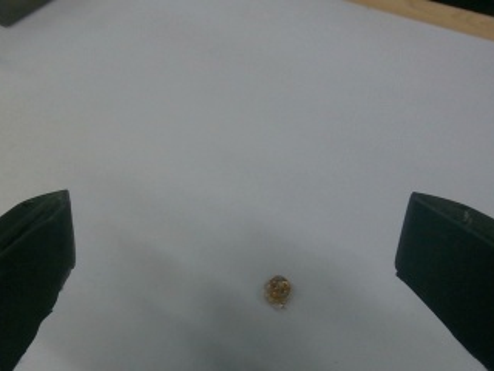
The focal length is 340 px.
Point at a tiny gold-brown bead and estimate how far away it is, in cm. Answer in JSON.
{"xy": [277, 288], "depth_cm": 16.5}
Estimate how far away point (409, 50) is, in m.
0.296
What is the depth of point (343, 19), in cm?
32.1
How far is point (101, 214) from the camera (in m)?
0.193
